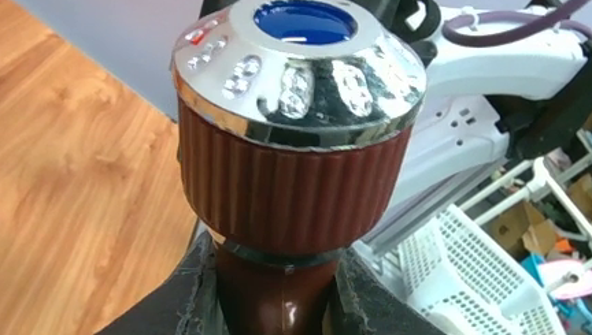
- the surface at <32, 23> distance from viewpoint: 27.8 in
- the surface at <156, 133> range from camera: 29.3 in
- far object the surface at <167, 14> vs the surface at <254, 119>: The surface at <167, 14>
- the surface at <128, 265> distance from lens: 22.1 in
- d(the surface at <576, 73>, the surface at <96, 317>): 17.5 in
- range to the surface at <576, 73>: 18.9 in
- estimated depth of the surface at <96, 317>: 19.6 in
